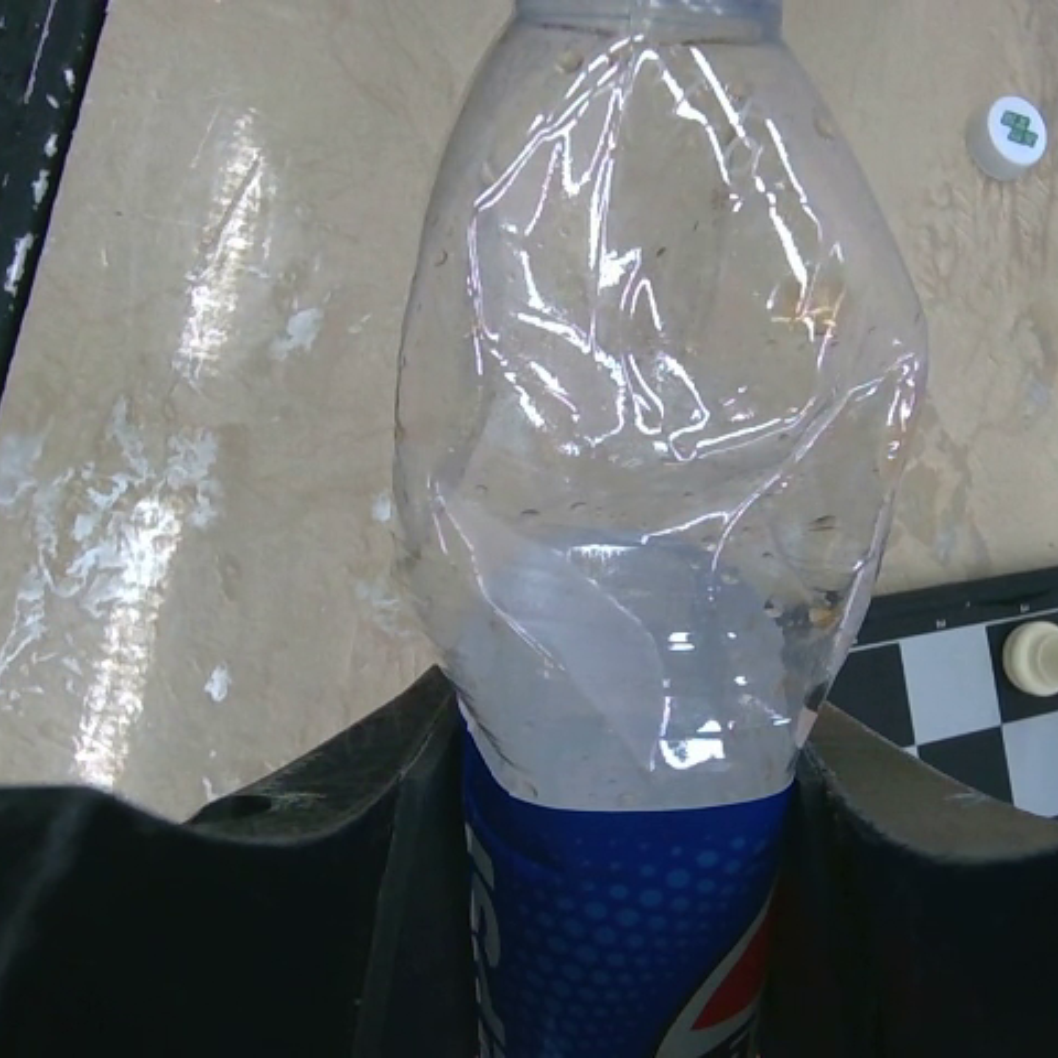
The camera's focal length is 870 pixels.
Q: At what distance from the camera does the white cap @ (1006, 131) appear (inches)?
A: 13.3 in, roughly.
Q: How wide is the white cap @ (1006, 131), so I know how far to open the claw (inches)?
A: My estimate is 1.3 in.
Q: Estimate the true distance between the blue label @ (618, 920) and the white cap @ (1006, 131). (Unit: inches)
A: 14.0 in
